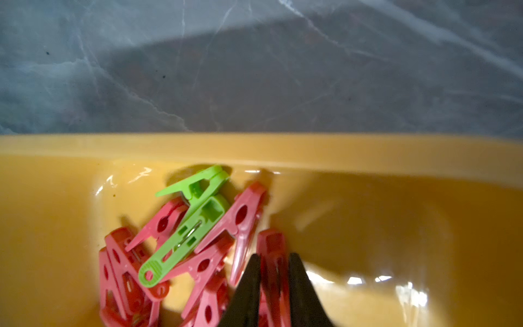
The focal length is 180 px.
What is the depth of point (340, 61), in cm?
8.9
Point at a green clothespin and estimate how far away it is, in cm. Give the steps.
Position in the image: (182, 242)
Endpoints: (174, 233), (192, 250)
Size in pixels = √((192 - 174)² + (250 - 233)²) = 25 px
Real size ≈ 1.5 cm
Depth = focal length · real size / size in pixels = 180 · 1.5 / 25 = 10.8 cm
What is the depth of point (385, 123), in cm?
8.7
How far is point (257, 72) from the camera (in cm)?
10.1
